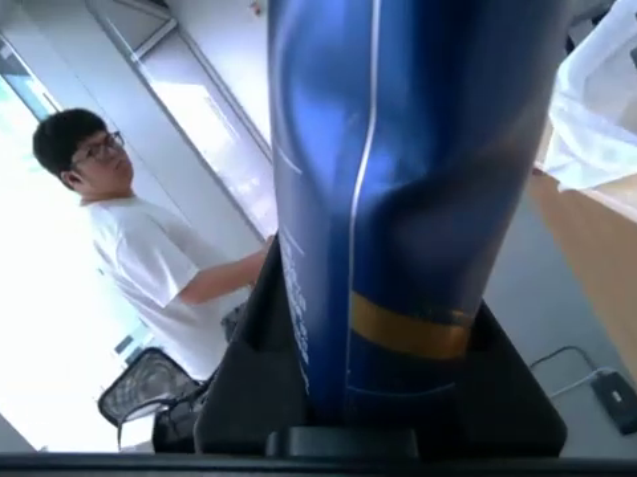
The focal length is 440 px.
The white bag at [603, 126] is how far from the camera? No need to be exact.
53 centimeters

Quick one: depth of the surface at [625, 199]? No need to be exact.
44 centimeters

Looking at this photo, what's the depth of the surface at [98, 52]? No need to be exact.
280 centimeters

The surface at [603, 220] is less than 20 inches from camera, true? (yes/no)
No

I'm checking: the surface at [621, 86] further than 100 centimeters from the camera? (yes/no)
No

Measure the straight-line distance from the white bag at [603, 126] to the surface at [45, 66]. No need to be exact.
325 centimeters

